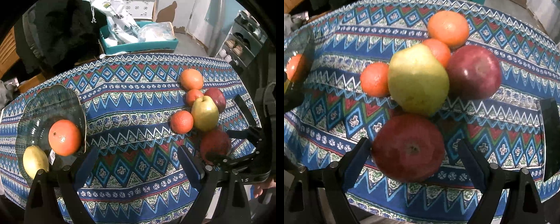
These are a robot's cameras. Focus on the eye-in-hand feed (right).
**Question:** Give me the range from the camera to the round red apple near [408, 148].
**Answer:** I'd estimate 9.7cm.

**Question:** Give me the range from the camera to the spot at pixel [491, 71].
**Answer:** I'd estimate 11.2cm.

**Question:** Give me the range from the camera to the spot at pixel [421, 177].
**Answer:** I'd estimate 10.0cm.

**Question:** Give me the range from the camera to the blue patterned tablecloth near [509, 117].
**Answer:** I'd estimate 15.9cm.

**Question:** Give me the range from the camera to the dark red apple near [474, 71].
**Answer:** I'd estimate 11.3cm.

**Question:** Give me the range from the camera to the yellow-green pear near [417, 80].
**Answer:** I'd estimate 10.2cm.

